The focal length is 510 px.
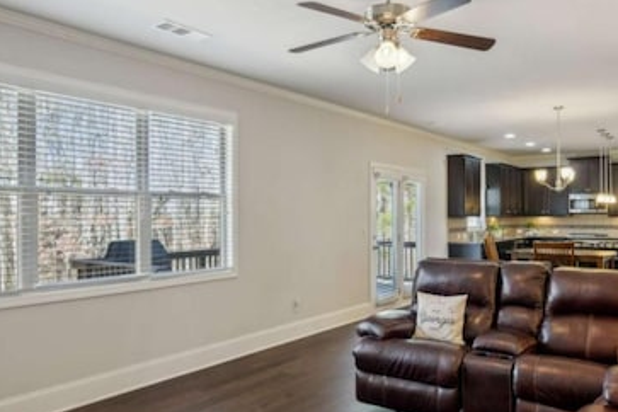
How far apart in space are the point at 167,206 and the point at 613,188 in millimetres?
9014

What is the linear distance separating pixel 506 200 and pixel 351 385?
291 inches

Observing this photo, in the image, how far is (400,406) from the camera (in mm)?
3338

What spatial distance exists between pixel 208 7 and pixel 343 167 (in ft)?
10.7

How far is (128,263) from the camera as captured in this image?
4.32m

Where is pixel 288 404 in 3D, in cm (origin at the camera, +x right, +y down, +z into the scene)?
(-14, 147, 377)

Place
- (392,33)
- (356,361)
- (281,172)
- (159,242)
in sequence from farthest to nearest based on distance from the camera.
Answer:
(281,172) > (159,242) > (356,361) > (392,33)

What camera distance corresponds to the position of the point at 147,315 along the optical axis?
14.3 ft

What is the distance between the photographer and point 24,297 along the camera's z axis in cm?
365

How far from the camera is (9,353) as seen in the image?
357cm

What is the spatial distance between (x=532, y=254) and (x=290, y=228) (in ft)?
11.3

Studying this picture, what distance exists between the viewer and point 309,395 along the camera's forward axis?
3.93 meters

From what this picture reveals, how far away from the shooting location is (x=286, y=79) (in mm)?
5159

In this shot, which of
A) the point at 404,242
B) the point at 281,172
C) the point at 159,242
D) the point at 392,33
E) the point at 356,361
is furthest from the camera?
the point at 404,242

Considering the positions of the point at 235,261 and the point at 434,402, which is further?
the point at 235,261

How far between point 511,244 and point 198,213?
665cm

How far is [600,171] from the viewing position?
9.99 meters

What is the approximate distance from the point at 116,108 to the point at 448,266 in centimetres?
289

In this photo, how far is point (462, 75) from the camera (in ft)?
16.1

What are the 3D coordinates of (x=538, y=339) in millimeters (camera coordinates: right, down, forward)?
(1514, 879, 3231)

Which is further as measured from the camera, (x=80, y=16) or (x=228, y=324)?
(x=228, y=324)

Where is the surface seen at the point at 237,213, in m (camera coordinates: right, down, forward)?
(-0.69, 0.08, 5.12)

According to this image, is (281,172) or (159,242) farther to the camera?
(281,172)
